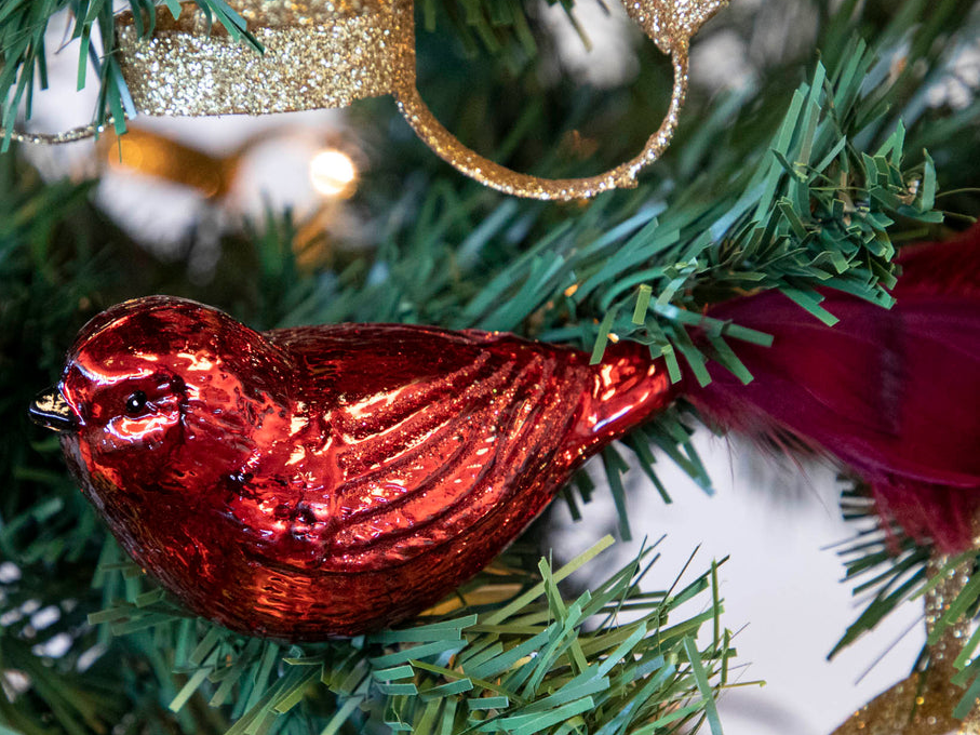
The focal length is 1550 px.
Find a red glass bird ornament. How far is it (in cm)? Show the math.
Pixel: (326, 454)
Edges: (69, 464), (669, 397)
Apparent span = √((669 - 69)² + (464 - 397)²) = 604 px
True span ≈ 8.5 cm
Depth = focal length × true span / apparent span = 1550 × 8.5 / 604 = 21.8 cm
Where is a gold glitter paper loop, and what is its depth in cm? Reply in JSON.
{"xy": [480, 162], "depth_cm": 25.0}
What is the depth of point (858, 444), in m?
0.238
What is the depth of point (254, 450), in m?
0.215
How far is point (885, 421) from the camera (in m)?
0.239
